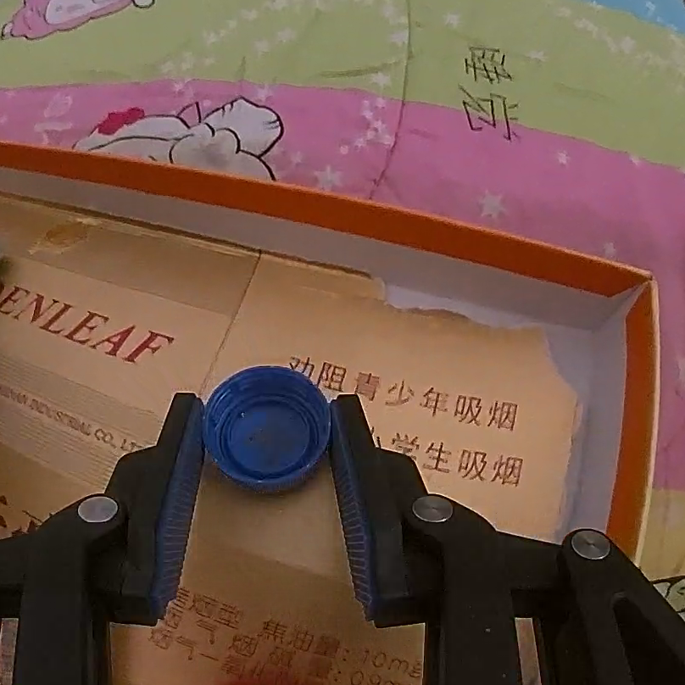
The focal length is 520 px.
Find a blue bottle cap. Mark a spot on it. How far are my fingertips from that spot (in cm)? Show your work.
Where the fingertips would meet: at (274, 418), depth ≈ 12.9 cm
Blue bottle cap: at (268, 436), depth ≈ 12.0 cm
Forward = object depth − fingertip depth = 12.0 − 12.9 = -0.9 cm
Right of the fingertips ≈ -0.2 cm
Down from the fingertips ≈ 0.2 cm
Straight-line distance = √(forward² + right² + down²) = √((-0.9)² + (-0.2)² + 0.2²) = 0.9 cm
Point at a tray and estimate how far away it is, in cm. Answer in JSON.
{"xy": [641, 338], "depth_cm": 10.6}
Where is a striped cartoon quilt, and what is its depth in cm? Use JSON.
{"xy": [450, 50], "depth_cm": 21.3}
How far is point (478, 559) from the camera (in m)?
0.06
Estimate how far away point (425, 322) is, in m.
0.14
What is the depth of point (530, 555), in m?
0.07
